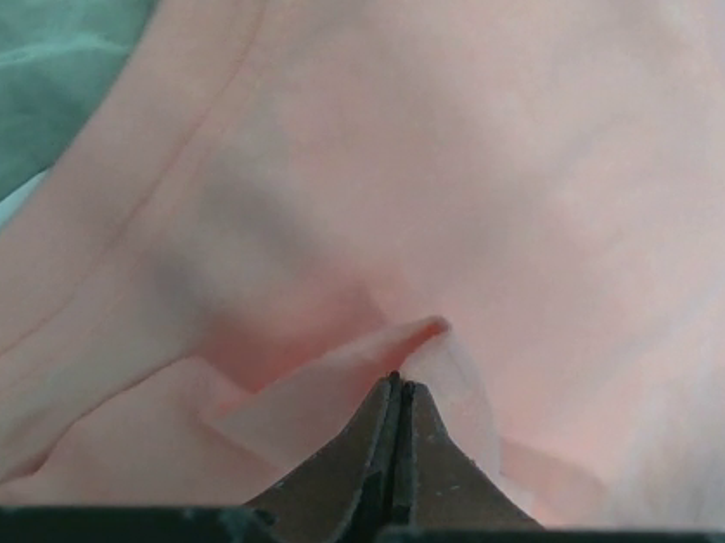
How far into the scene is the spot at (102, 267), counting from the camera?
approximately 6.4 in
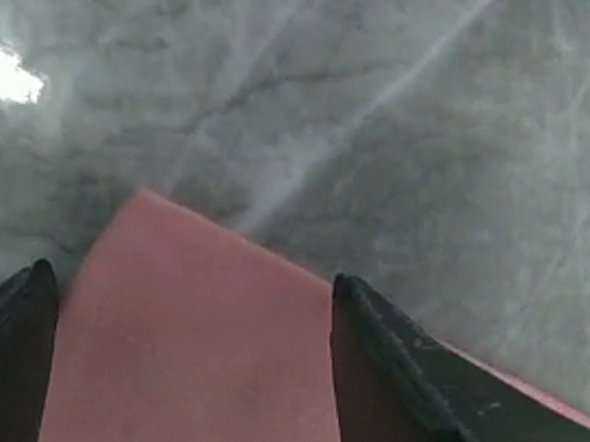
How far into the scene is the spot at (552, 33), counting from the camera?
approximately 6.4 in
